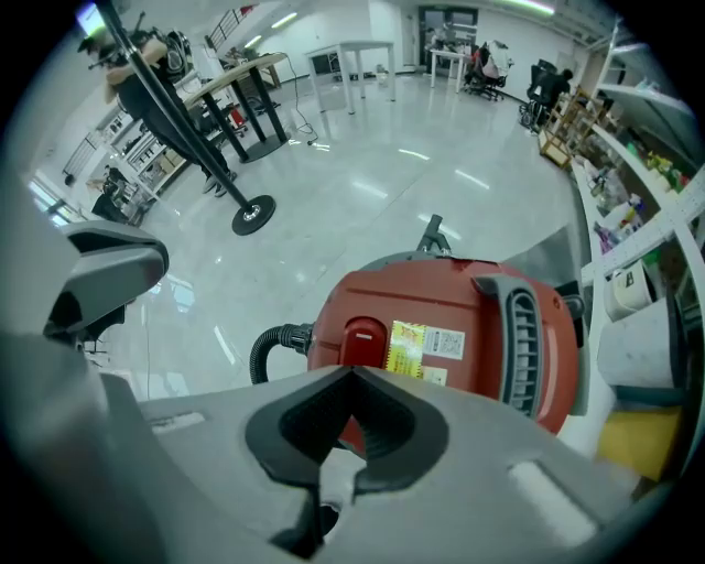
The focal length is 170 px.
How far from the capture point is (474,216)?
63.3 cm

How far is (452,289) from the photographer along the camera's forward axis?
12.7cm

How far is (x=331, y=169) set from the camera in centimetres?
88.7

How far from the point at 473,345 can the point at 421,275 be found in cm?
7.1

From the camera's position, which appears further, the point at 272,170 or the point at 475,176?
the point at 272,170

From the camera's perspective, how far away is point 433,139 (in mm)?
916

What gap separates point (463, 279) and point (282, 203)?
965mm

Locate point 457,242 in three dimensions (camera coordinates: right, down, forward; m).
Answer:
(0.419, -0.167, 0.597)

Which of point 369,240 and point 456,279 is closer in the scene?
point 456,279

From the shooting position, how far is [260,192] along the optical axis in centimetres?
91.8

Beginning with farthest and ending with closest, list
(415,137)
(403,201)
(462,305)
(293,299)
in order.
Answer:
(415,137) → (403,201) → (293,299) → (462,305)

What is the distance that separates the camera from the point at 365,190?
771 mm

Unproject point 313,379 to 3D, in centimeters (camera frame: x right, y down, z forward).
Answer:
(-2.3, 5.5, 8.7)

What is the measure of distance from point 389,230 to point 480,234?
15.87 inches

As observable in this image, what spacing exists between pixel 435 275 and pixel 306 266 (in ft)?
1.92

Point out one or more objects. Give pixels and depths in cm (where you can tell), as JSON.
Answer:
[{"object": "black hose", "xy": [271, 342], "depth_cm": 30.1}, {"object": "grey handle", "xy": [524, 336]}, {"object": "power switch", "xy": [364, 338], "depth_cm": 12.8}, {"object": "yellow label", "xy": [410, 336], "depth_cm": 11.8}]

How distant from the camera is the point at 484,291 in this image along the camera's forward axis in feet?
0.36

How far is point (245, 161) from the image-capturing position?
3.833 feet
